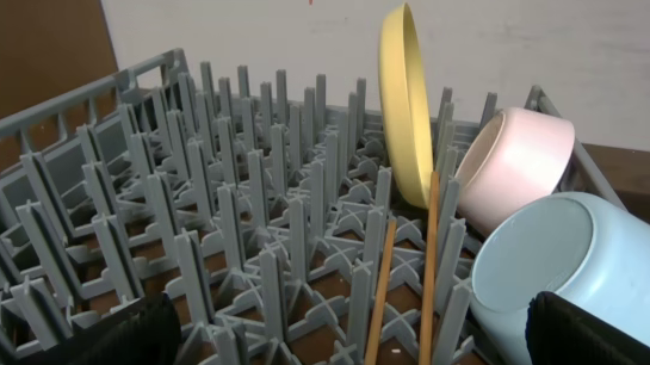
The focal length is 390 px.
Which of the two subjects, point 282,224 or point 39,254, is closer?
point 39,254

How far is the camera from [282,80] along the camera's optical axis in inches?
19.95

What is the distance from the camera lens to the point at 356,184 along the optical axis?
0.418 meters

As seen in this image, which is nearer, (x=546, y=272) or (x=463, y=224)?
(x=546, y=272)

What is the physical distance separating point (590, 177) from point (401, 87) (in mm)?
160

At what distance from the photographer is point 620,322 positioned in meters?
0.169

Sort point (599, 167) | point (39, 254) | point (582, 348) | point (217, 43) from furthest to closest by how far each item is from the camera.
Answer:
point (217, 43)
point (599, 167)
point (39, 254)
point (582, 348)

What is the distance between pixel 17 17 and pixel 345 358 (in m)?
0.611

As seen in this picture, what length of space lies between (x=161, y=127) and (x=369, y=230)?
347mm

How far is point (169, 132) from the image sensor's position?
46.5 centimetres

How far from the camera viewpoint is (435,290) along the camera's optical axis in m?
0.278

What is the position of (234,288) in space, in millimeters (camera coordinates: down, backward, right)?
(82, -306, -70)

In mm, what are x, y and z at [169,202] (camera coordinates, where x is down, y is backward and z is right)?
(15, -299, -116)

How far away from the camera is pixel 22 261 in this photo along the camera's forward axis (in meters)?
0.324

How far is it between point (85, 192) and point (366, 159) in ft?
0.983

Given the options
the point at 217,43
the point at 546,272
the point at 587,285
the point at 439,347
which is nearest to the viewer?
the point at 587,285

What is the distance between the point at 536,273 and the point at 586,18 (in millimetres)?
438

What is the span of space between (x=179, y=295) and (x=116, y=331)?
24.0cm

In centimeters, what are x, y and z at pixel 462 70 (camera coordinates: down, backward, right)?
(-16.2, -54.7, 19.9)

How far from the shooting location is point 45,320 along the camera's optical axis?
20.8 cm

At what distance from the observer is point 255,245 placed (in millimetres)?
345

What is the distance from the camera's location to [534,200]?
24.3 cm

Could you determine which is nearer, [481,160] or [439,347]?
[439,347]
